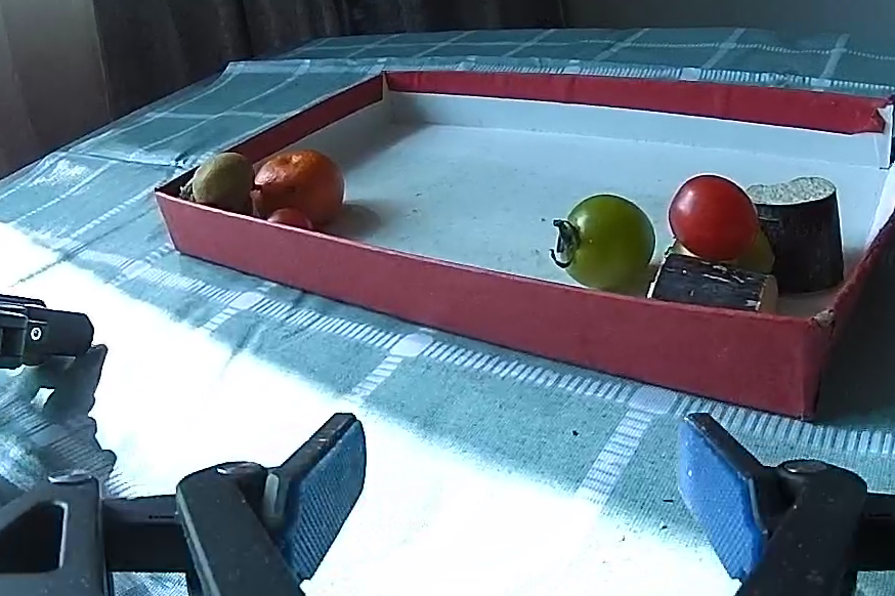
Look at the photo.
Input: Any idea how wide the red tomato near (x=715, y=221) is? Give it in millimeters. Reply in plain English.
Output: Around 27 millimeters across.
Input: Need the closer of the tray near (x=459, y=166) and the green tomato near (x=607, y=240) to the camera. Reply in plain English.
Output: The closer one is the green tomato.
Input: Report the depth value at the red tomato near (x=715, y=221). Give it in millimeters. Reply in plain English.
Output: I'd estimate 225 millimeters.
